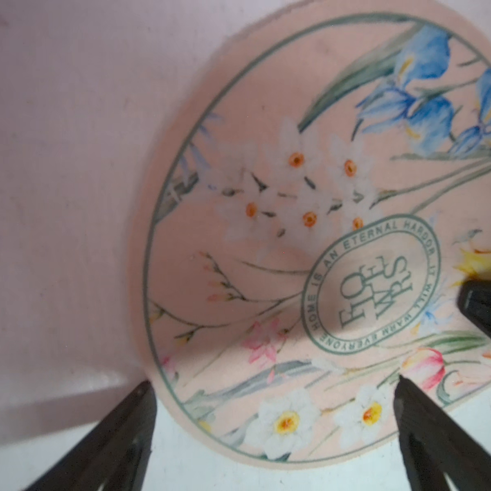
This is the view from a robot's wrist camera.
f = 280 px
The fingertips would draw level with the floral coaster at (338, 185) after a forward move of 28mm.
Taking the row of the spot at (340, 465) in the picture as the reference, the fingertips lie above it.
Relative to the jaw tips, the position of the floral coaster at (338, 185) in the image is higher.
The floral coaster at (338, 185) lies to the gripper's right.
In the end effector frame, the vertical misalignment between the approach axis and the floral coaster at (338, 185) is 62mm up.
